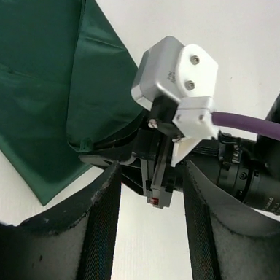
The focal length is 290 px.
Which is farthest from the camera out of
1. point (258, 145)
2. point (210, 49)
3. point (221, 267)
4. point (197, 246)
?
point (210, 49)

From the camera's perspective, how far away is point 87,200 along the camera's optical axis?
3.79 inches

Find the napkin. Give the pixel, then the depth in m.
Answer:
(10, 79), 0.354 m

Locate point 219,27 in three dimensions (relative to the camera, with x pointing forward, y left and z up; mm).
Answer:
(596, -171, 242)

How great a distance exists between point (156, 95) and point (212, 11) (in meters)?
0.52

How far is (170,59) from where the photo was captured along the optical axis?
163 millimetres

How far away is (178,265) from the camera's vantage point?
0.46 m

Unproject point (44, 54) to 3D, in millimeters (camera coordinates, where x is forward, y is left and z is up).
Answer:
(383, 128, 115)

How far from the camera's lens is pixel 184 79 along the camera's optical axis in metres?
0.16

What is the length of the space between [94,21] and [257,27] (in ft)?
1.47

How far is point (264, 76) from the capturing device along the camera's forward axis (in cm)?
66.4

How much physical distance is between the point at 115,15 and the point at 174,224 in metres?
0.35

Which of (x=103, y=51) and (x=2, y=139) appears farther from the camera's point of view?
(x=103, y=51)

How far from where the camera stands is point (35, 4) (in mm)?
384

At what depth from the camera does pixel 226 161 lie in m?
0.22

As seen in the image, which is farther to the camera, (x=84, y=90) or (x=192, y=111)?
(x=84, y=90)

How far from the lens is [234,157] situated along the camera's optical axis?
220mm

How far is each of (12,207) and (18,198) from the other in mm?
11
